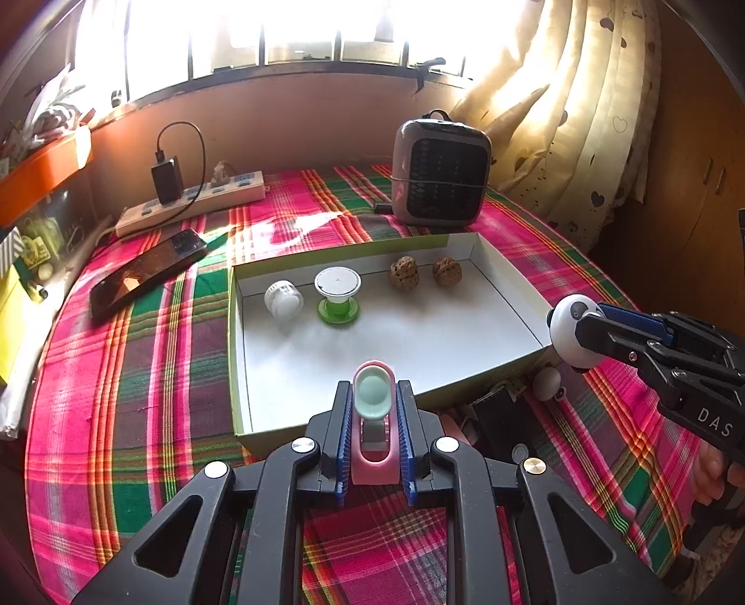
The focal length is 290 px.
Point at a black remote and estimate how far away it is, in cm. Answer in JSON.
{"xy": [501, 424], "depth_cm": 14.2}
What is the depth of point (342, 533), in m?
0.122
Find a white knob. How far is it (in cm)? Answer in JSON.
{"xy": [284, 300], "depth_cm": 20.4}
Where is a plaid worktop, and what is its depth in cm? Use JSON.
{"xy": [140, 373], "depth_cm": 17.2}
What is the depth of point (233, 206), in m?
0.365
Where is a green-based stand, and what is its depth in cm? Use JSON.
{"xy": [338, 298], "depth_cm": 19.9}
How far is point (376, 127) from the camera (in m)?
0.486
